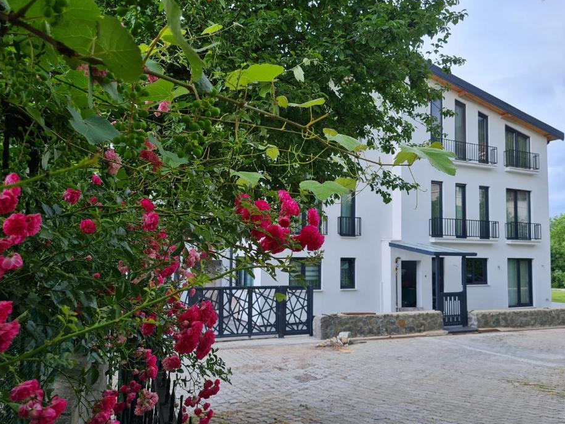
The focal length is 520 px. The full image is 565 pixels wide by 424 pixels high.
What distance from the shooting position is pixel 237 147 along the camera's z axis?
1.86 metres

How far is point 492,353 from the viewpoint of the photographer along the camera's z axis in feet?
42.6

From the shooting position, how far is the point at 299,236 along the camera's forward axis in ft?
6.13

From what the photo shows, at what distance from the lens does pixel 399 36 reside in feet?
20.3

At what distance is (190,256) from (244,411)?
4944mm

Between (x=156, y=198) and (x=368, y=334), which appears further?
(x=368, y=334)

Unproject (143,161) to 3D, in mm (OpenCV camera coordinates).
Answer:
(-543, -195, 2014)

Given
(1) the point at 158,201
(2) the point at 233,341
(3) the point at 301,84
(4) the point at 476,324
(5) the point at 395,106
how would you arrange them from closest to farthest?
(1) the point at 158,201
(3) the point at 301,84
(5) the point at 395,106
(2) the point at 233,341
(4) the point at 476,324

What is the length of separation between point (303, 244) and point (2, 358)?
3.31 ft

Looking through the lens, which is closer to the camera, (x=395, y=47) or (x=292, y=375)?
(x=395, y=47)

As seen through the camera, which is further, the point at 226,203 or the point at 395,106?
the point at 395,106

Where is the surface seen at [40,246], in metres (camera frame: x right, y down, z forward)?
(-0.75, 0.11, 1.59)

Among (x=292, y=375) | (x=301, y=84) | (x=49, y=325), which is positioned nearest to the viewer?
(x=49, y=325)

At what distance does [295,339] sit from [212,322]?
12.1 meters

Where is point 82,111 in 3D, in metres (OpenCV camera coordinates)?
(-0.46, -0.23, 1.20)

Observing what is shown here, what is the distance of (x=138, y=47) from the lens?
31.5 inches

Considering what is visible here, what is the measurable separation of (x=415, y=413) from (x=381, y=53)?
15.9ft

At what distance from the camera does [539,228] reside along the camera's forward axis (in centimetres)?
2469

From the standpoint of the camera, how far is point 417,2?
7222 mm

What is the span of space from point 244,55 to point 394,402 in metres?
5.45

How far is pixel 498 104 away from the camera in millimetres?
23223

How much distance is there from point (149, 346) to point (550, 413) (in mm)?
6452

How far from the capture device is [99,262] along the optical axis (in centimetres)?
181
